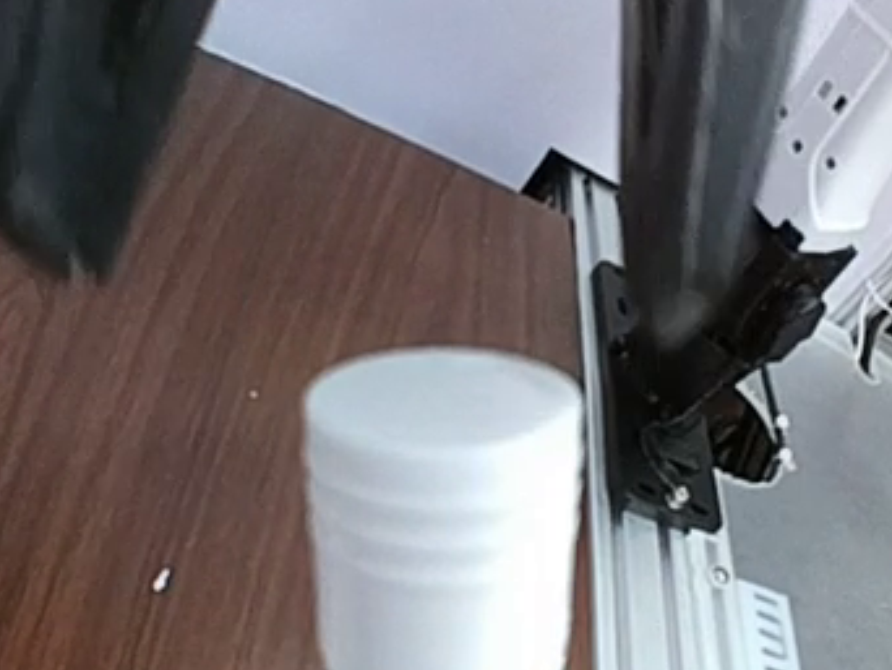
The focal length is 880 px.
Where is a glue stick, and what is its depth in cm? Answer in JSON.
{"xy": [442, 449], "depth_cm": 5.4}
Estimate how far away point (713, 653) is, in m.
0.39
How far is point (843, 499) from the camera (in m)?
0.53
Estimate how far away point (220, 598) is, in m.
0.30
